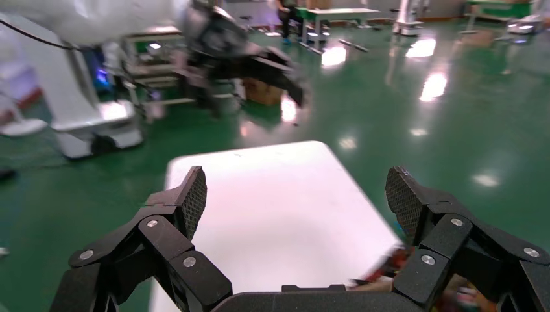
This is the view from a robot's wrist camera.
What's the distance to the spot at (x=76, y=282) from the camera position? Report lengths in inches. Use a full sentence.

In camera coordinates, the spot at (x=76, y=282) has a depth of 3 inches.

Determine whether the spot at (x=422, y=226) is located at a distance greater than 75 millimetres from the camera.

Yes.

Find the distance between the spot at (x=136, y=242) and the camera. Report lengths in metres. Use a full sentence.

The spot at (x=136, y=242) lies at roughly 0.10 metres from the camera.

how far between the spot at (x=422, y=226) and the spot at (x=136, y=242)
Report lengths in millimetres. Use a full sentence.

A string stretched from the spot at (x=422, y=226) to the spot at (x=136, y=242) would measure 110 millimetres.

